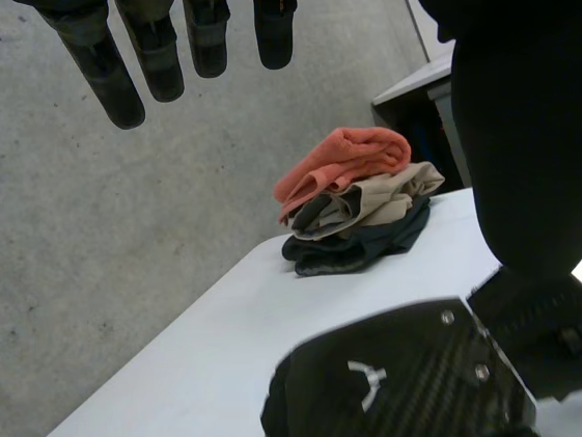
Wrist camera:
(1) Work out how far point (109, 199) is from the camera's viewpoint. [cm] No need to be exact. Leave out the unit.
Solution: 74
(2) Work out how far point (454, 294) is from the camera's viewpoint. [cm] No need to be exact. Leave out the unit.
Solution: 46
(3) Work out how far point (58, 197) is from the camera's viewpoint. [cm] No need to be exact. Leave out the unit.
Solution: 67
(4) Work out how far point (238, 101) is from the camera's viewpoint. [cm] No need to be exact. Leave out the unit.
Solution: 107
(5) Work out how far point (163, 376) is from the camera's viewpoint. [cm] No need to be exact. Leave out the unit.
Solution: 59
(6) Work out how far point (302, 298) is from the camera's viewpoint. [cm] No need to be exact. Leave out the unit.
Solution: 61
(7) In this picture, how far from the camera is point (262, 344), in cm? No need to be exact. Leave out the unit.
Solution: 54
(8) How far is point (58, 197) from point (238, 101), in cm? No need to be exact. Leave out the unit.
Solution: 55
